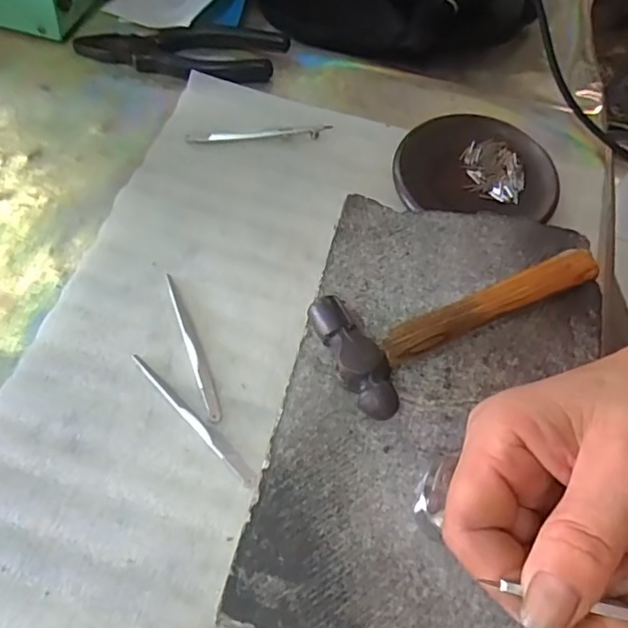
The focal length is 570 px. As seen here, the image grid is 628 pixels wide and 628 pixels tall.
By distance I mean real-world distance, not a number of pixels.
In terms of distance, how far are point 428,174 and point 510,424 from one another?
25.8cm

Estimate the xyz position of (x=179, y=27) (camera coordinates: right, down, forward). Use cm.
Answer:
(-11.0, -23.4, 46.9)

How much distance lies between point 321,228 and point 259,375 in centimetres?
11.5

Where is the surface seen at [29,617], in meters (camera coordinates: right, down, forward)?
(-0.134, 0.143, 0.270)

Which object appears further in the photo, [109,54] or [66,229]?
[109,54]

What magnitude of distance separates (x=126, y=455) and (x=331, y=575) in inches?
5.30

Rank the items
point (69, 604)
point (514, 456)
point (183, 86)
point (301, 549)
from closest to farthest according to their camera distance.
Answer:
1. point (514, 456)
2. point (301, 549)
3. point (69, 604)
4. point (183, 86)

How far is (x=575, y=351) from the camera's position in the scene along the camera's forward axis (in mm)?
295

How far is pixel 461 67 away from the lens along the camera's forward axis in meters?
0.489

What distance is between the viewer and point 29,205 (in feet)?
1.286

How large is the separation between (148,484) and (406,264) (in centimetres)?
18.2

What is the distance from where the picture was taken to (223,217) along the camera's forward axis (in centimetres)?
38.8

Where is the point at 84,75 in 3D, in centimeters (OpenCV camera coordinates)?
(-18.3, -19.1, 45.8)

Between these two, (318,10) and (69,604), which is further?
(318,10)

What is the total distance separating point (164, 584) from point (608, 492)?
0.691 ft

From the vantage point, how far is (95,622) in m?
0.271

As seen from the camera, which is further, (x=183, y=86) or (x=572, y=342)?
(x=183, y=86)

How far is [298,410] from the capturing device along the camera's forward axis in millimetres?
270

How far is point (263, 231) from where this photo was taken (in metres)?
0.388

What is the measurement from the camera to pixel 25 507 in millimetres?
294

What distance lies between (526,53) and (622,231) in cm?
64.6

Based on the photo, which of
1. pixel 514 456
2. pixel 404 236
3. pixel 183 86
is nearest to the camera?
pixel 514 456

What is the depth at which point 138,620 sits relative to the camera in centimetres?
27.2
